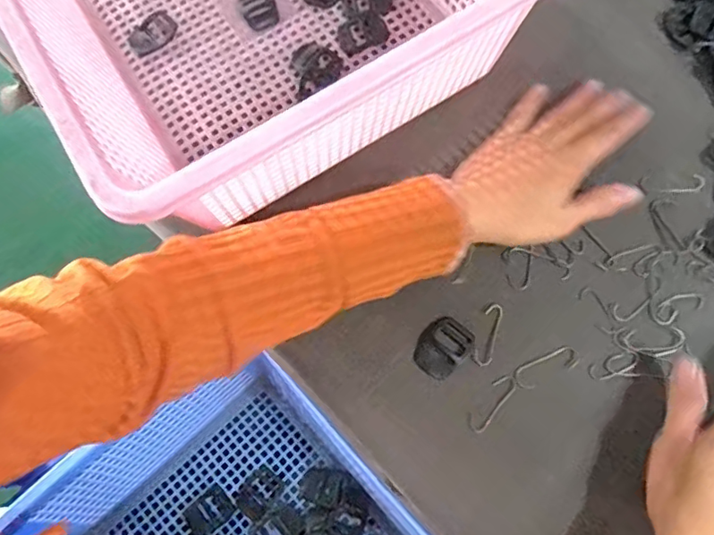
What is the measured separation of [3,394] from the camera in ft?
0.701

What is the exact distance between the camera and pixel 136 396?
28.3cm

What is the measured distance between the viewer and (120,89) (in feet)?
1.357

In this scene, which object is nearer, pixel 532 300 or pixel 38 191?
pixel 532 300

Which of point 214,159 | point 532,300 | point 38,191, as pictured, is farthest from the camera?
point 38,191

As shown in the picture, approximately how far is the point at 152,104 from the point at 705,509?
45.6 centimetres

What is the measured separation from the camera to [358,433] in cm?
35.8

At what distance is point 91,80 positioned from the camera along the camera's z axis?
0.363m

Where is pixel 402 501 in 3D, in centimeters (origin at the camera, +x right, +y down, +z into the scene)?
(2.9, 15.0, 34.9)

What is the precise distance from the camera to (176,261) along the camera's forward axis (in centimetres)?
29.1

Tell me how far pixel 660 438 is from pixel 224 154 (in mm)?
292

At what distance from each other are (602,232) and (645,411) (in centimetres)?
12.2

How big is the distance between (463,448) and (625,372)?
0.117 meters

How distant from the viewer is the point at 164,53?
1.458 feet

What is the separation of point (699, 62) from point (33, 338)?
1.557 feet

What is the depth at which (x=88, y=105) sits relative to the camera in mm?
317

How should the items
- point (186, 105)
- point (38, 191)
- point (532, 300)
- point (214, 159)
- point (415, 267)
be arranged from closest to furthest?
point (214, 159), point (415, 267), point (532, 300), point (186, 105), point (38, 191)

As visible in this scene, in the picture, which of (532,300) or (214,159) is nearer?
(214,159)

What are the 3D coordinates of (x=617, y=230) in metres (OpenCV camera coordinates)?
(0.182, -0.026, 0.379)

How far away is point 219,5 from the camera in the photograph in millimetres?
459

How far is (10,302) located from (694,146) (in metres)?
0.441

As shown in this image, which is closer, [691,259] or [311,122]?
[311,122]

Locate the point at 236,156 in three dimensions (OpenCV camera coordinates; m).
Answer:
(-0.060, -0.055, 0.269)
